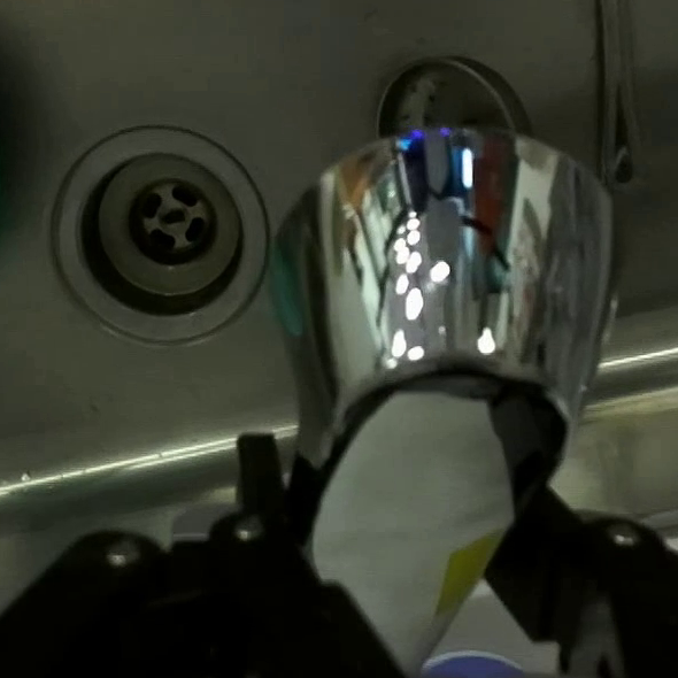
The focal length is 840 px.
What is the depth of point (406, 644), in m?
0.164
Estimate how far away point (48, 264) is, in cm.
45.4
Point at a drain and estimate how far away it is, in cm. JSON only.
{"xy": [161, 217], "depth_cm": 44.0}
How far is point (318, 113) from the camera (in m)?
0.413
